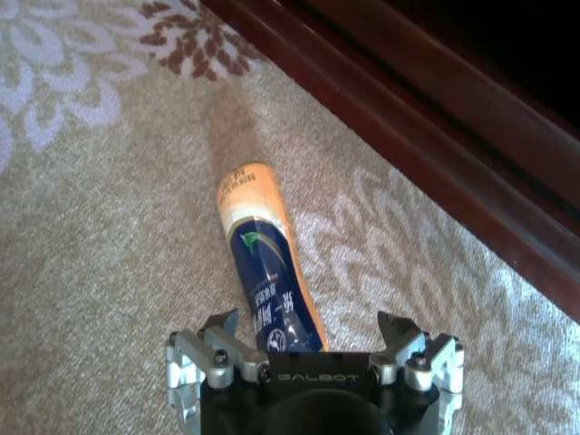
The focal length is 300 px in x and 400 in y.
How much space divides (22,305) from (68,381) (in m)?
0.073

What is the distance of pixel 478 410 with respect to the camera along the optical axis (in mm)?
280

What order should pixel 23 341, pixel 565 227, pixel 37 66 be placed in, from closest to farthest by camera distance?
pixel 23 341
pixel 565 227
pixel 37 66

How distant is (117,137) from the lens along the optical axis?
0.348m

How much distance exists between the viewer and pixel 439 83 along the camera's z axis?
0.325m

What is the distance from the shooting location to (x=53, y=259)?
0.925ft

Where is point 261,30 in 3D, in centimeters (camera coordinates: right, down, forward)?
(-4.7, -20.8, 42.8)

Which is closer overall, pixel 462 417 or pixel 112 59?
pixel 462 417

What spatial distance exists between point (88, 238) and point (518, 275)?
481 mm

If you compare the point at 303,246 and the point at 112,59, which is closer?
the point at 303,246

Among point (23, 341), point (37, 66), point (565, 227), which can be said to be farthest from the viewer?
point (37, 66)

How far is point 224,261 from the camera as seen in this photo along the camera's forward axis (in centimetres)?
30.5

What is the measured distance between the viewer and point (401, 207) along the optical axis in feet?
1.198

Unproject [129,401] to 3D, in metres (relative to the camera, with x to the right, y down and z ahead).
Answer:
(-0.138, 0.113, 0.244)

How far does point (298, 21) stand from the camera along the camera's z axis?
1.275 ft

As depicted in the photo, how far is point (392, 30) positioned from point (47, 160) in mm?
400

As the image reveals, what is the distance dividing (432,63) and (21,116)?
0.472 meters

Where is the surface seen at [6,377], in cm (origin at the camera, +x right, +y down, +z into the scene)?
(-23.5, 9.6, 24.0)

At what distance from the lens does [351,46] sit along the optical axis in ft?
1.217

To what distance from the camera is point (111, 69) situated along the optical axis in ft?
1.278

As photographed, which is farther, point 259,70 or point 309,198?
point 259,70

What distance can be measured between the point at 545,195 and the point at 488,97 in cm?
10.1

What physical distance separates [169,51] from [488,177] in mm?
432
